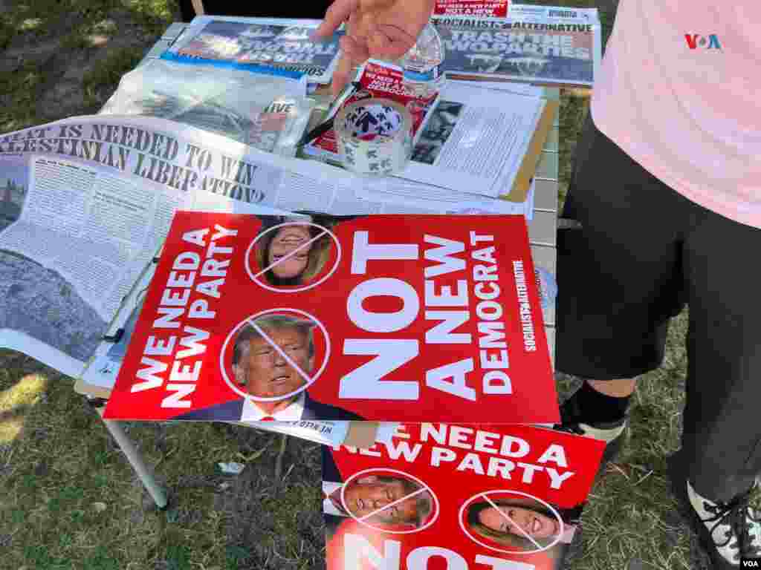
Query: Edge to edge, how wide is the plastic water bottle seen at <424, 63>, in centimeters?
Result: about 5.3 centimeters
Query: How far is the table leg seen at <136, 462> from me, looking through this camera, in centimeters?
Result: about 127.5 centimeters
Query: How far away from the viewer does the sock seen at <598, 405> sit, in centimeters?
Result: about 136.4 centimeters
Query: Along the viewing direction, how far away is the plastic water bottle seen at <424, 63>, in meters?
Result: about 1.248 meters
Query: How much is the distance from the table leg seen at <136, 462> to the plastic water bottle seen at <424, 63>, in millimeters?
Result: about 694 millimeters
